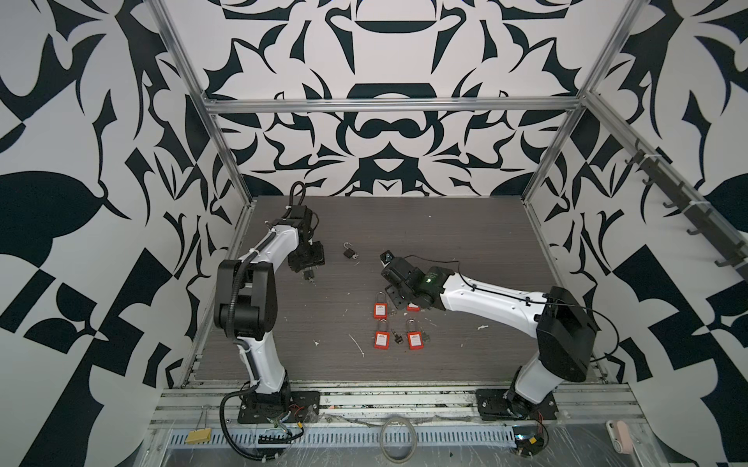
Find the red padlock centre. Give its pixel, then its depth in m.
(416, 341), 0.847 m
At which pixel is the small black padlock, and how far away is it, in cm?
(349, 252), 106.5 cm
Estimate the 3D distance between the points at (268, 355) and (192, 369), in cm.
41.7
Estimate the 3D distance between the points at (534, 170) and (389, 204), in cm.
59.8
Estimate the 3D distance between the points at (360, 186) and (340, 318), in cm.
57.2
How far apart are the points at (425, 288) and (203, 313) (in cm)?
77.5
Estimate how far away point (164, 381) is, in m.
0.79
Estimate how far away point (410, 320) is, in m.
0.90
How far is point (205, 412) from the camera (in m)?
0.74
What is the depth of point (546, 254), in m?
1.11
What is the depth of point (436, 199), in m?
1.27
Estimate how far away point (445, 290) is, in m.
0.57
